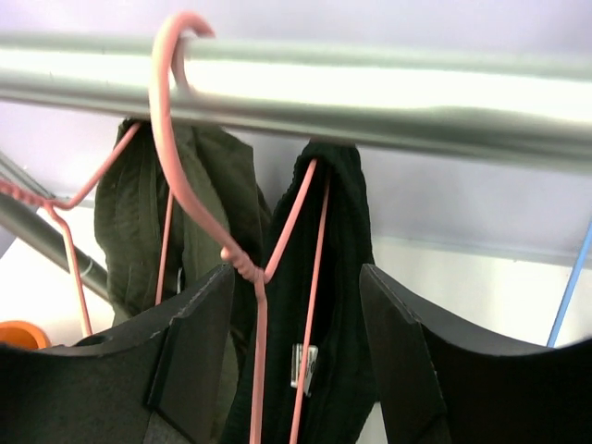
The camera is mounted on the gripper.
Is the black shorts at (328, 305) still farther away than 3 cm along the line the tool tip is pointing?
yep
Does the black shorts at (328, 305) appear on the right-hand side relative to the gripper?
yep
